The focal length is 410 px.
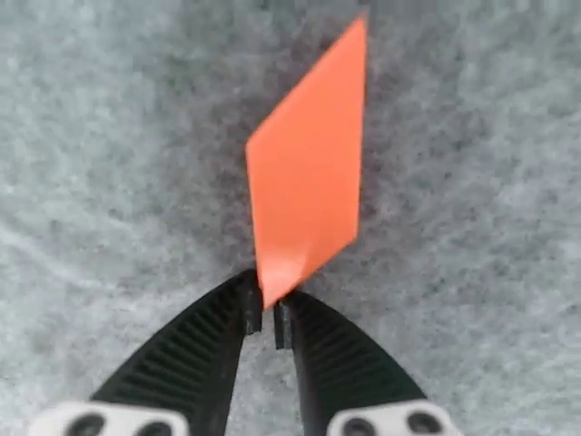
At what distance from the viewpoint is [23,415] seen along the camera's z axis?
14.2 centimetres

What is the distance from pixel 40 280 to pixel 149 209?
0.041m

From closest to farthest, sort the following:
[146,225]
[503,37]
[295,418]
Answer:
[503,37], [146,225], [295,418]

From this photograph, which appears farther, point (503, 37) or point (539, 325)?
point (539, 325)

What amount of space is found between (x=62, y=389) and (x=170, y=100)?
0.105 meters

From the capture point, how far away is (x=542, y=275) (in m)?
0.109

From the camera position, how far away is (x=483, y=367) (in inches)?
4.84

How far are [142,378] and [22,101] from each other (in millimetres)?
69

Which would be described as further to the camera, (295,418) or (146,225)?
(295,418)

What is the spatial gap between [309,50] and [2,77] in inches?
2.75

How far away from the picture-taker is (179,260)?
0.111 meters

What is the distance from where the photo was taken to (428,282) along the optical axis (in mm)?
111

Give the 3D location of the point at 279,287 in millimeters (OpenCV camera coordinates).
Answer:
(-5, 18, 108)

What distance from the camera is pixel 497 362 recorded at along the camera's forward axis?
4.81 inches

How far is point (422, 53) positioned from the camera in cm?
8.7

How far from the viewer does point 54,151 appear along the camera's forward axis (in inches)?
3.91

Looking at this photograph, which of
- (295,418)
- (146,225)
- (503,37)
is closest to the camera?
(503,37)

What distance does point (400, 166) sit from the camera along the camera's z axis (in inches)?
3.85

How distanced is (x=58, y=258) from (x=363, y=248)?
0.272ft

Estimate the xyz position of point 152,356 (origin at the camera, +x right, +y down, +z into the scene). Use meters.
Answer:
(-0.032, 0.030, 0.089)

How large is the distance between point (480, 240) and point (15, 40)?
118mm

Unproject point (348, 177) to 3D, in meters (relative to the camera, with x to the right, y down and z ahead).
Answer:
(0.011, -0.009, 0.091)

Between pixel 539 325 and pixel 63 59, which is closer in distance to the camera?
pixel 63 59
